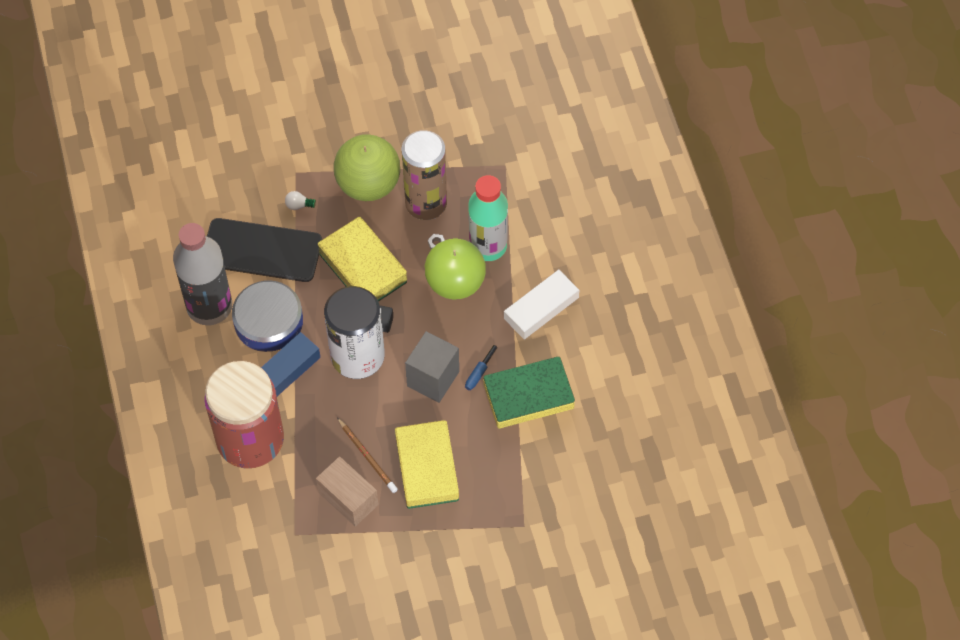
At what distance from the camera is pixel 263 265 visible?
2589mm

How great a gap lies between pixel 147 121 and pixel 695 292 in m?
0.74

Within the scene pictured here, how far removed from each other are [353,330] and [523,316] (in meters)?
0.23

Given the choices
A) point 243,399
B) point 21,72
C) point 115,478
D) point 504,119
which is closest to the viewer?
point 243,399

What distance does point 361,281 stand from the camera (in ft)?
8.38

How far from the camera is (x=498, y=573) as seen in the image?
7.900ft

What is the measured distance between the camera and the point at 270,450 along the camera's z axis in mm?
2446

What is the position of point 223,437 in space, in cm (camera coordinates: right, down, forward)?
(-29.6, 13.6, 240.0)

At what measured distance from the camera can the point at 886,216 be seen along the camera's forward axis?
3604 mm

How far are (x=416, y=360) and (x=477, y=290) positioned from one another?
16.2 cm

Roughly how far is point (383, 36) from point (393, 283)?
387mm

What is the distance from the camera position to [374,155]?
8.475 feet

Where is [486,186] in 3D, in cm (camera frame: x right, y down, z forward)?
(0.8, -16.0, 248.7)

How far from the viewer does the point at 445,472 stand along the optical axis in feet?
8.00

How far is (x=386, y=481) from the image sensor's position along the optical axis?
8.051ft

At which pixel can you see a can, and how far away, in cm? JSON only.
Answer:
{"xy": [354, 332], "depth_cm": 241.8}

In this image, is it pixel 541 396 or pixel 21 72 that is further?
pixel 21 72

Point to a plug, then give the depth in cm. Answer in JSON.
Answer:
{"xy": [479, 370], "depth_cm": 251.5}
